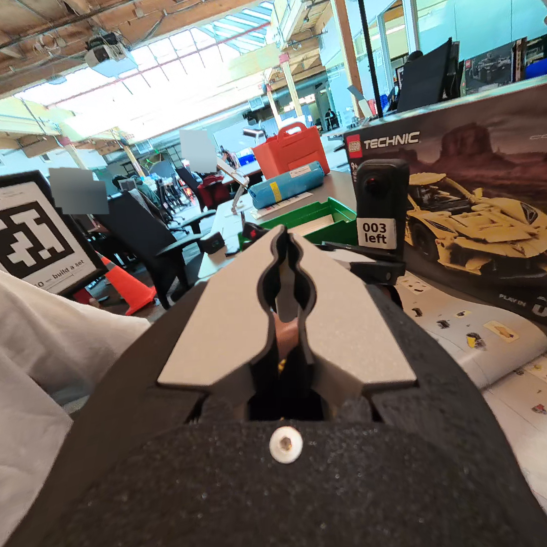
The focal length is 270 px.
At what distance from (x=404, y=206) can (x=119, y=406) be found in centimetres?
24.5

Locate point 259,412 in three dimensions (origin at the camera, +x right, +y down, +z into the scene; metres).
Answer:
(-0.011, 0.133, 0.267)

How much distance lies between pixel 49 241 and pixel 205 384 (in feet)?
2.80

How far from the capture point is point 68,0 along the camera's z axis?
3.25 meters

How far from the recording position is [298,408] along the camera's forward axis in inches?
9.55

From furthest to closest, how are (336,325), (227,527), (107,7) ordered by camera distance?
(107,7), (336,325), (227,527)

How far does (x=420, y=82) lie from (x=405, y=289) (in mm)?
1304

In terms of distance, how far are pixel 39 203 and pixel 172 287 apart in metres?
0.84

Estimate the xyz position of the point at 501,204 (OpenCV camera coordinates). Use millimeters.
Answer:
(260, -79, 283)

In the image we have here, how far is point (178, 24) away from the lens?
4140 millimetres

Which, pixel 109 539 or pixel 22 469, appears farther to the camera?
pixel 22 469

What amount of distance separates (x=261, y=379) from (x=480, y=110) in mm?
352

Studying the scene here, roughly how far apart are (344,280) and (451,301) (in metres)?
0.37

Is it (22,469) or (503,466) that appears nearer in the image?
(503,466)

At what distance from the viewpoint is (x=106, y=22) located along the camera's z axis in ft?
13.06

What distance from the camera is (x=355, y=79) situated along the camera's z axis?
4.60 meters

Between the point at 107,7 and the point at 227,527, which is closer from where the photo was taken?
the point at 227,527

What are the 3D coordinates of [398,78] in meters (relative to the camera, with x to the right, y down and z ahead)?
(1.785, -2.758, 3.537)

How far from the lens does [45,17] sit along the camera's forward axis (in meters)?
3.76

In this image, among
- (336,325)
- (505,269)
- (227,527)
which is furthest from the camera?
(505,269)

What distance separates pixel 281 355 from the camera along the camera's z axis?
22.5 cm

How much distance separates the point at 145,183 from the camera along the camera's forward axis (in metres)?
4.47

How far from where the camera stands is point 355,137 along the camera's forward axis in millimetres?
458
